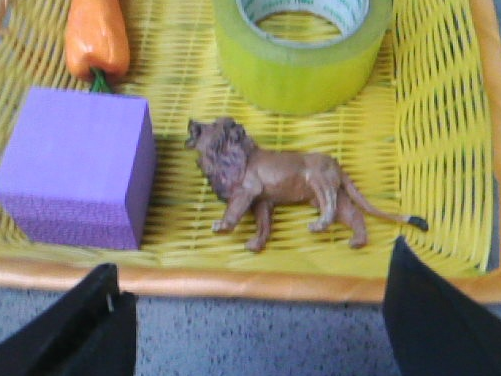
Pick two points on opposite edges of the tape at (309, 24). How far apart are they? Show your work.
True size: about 10.5 cm
Endpoints: (215, 31), (388, 20)
Size in pixels = sqrt((388 - 215)^2 + (31 - 20)^2) = 173 px
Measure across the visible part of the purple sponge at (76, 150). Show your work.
True size: about 7.8 cm
Endpoints: (67, 243), (83, 93)
Size in pixels = sqrt((83 - 67)^2 + (243 - 93)^2) = 151 px
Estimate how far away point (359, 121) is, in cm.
32.1
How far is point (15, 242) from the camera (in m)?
0.262
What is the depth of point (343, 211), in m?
0.271
